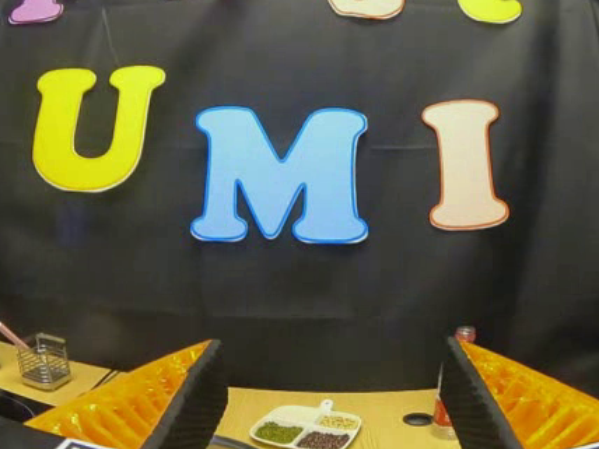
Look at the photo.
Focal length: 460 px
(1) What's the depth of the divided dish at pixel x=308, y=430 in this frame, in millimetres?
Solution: 672 millimetres
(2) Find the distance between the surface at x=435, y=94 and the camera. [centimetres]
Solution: 90.9 centimetres
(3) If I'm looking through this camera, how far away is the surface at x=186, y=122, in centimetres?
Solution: 92.1 centimetres
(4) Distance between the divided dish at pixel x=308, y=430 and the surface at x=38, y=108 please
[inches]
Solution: 38.1 inches
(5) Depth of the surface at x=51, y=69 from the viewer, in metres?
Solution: 0.926 metres
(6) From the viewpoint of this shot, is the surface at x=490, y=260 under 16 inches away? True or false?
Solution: false
